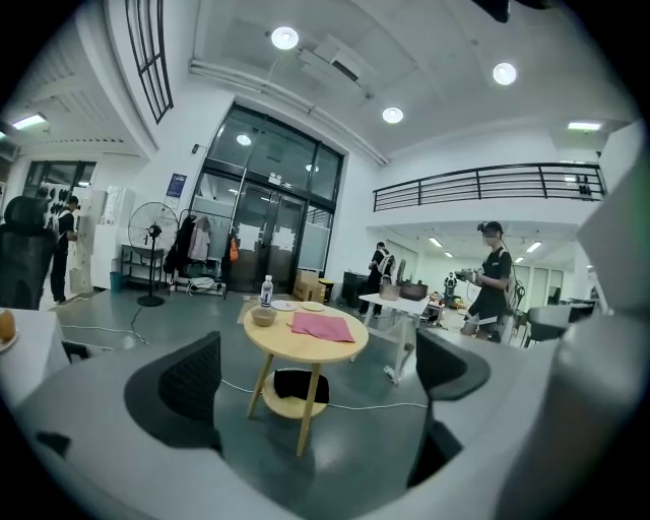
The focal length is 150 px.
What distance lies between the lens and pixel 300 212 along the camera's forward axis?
3865 millimetres

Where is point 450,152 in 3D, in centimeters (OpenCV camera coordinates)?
(339.3, -284.1, 285.6)

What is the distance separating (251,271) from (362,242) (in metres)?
3.357

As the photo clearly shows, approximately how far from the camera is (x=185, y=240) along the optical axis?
203.7 centimetres

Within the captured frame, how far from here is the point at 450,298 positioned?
565.5 centimetres

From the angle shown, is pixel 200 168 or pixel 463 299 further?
pixel 463 299

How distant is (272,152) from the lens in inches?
131.09

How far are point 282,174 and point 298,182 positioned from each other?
458mm

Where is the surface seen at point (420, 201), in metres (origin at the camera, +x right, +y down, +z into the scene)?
(2.634, -1.553, 3.556)

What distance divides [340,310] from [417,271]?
5.930 m

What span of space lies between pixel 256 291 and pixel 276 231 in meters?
1.543

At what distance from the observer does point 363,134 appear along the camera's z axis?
3.763 metres

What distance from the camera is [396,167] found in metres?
4.298

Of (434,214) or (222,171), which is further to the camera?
(434,214)

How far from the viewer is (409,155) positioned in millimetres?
3911

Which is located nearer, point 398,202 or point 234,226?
point 234,226

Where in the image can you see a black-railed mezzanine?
[489,183]

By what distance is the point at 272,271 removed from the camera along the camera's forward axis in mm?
3594
